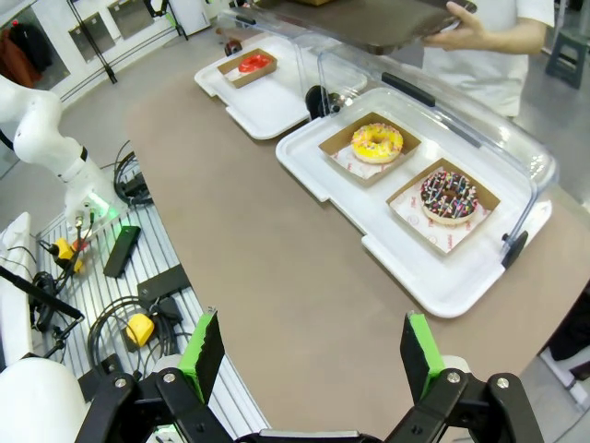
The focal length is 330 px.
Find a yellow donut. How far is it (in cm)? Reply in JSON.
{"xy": [378, 142], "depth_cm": 58.8}
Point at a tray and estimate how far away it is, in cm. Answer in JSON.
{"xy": [447, 285], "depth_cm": 43.5}
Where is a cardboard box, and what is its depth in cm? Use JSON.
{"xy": [336, 147], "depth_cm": 62.0}
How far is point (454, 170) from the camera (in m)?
0.508
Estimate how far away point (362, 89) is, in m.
0.707
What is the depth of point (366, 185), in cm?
55.9
